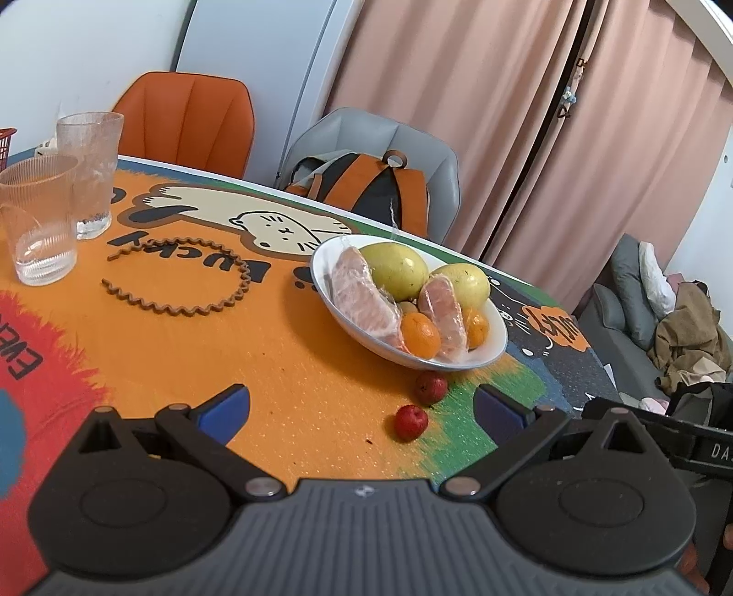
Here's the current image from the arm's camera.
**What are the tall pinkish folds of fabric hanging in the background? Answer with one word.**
Curtains

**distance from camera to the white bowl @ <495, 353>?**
Around 29.0 cm

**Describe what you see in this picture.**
Your gripper is in front of a colourfully painted table holding a bowl of fruit, two small red fruits, a wavy brown loop and clear glasses, with chairs, a backpack and curtains behind it.

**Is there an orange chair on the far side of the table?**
Yes, an orange chair is on the far side of the table.

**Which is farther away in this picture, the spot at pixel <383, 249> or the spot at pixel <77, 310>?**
The spot at pixel <383, 249>

